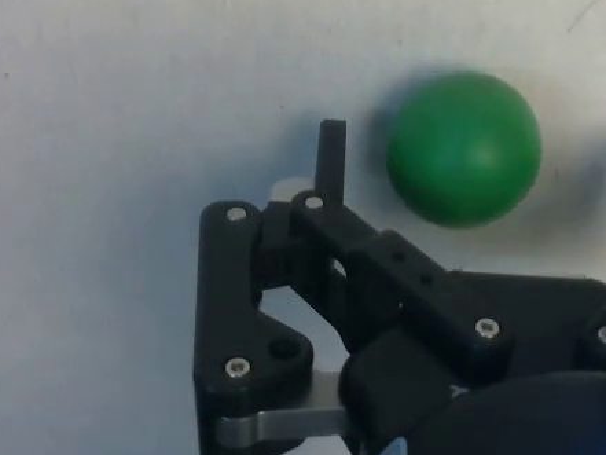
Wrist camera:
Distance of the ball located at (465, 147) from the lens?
21.3 cm.
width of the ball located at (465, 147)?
4.2 cm.
